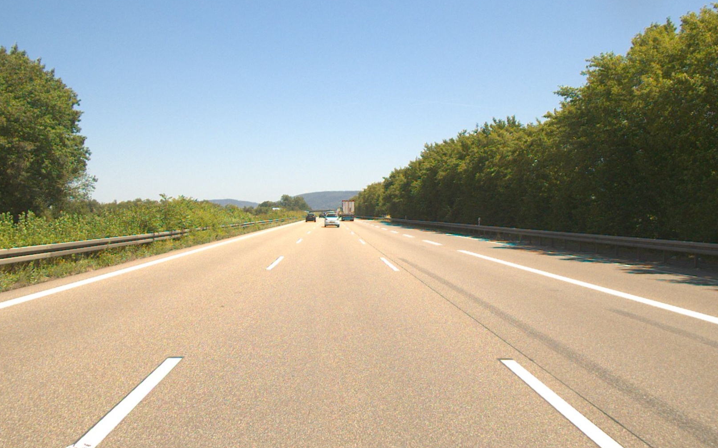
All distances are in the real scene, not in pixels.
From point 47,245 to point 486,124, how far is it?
4755 cm

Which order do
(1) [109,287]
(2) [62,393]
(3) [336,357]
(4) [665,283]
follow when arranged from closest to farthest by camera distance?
1. (2) [62,393]
2. (3) [336,357]
3. (1) [109,287]
4. (4) [665,283]

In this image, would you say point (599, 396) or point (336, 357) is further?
point (336, 357)

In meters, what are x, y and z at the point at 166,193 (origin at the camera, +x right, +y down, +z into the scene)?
(-8.33, -1.24, 31.00)

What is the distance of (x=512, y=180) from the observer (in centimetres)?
5193

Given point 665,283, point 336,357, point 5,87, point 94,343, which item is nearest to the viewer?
point 336,357

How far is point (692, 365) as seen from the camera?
7.38m

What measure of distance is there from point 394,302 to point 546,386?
20.4 feet

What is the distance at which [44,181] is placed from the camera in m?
77.0

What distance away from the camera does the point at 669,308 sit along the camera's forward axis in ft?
38.8

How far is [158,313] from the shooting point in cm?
1080

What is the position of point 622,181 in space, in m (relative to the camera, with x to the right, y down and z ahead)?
(12.43, -1.90, 34.19)

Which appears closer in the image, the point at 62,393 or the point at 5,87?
the point at 62,393

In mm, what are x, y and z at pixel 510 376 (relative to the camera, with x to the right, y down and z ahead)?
(1411, 1359, 6778)

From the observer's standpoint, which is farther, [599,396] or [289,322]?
[289,322]

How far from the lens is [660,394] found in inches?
245

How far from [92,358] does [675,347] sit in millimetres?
6484

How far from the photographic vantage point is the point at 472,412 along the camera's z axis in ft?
18.3

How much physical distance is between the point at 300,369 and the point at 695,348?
4605mm

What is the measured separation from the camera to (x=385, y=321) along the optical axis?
10.1m

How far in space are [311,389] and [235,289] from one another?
8254 mm

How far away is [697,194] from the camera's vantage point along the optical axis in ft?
90.0

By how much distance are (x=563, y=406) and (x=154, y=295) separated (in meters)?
9.15
